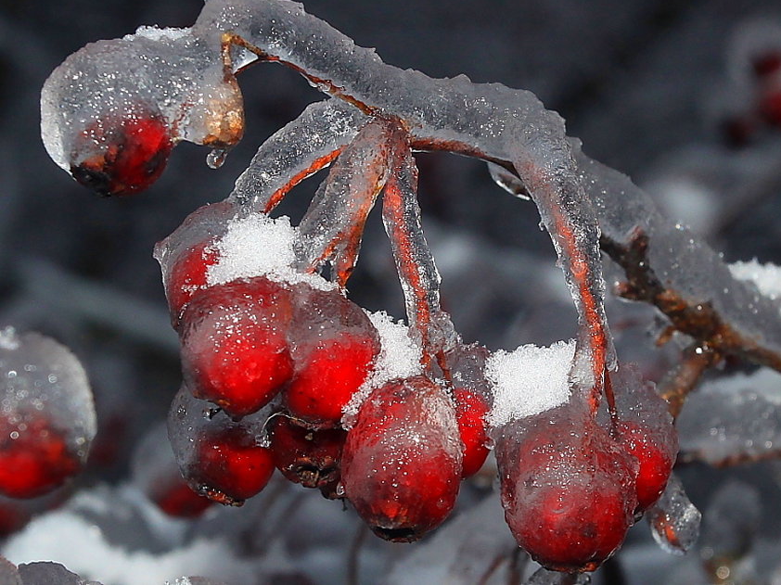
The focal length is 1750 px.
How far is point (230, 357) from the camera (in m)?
0.111
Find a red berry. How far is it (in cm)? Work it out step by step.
Pixel: (403, 459)
Endpoints: (395, 540), (411, 378)
Apparent span = √((411 - 395)² + (540 - 378)²) = 163 px
True span ≈ 1.1 cm
Depth = focal length × true span / apparent span = 1750 × 1.1 / 163 = 11.8 cm
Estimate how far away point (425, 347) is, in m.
0.116
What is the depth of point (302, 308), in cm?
11.5
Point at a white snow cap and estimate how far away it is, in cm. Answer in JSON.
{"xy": [260, 253], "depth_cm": 11.7}
